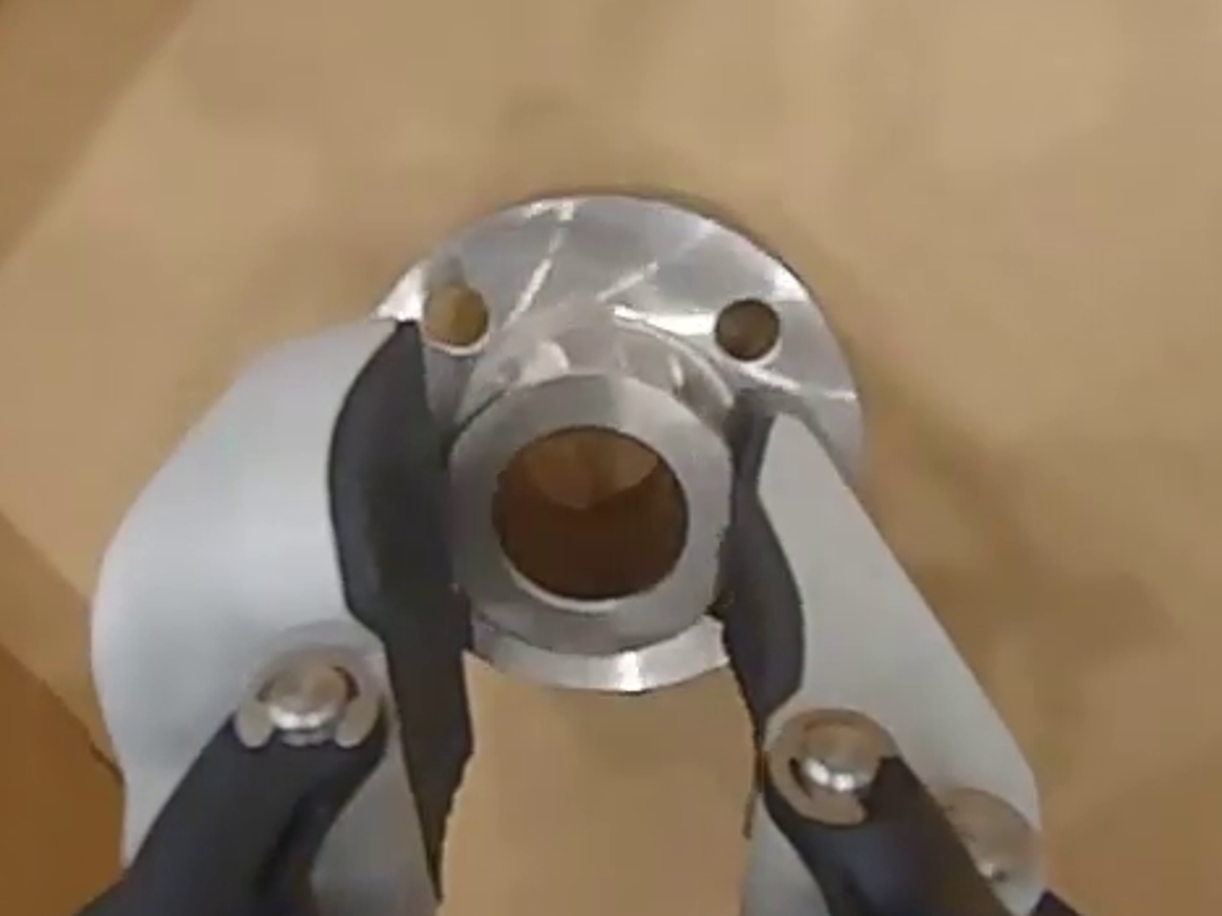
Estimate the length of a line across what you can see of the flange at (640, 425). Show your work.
True span ≈ 5.5 cm
Endpoints: (578, 195), (706, 670)
Span in pixels = √((706 - 578)² + (670 - 195)²) = 492 px
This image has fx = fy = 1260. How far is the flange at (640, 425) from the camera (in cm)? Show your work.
Distance from the camera = focal length × true span / span in pixels = 1260 × 5.5 / 492 = 14.1 cm
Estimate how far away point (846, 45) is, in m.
0.133
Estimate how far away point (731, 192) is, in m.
0.139
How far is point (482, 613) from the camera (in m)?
0.142
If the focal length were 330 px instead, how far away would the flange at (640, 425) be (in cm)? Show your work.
Distance from the camera = focal length × true span / span in pixels = 330 × 5.5 / 492 = 3.7 cm
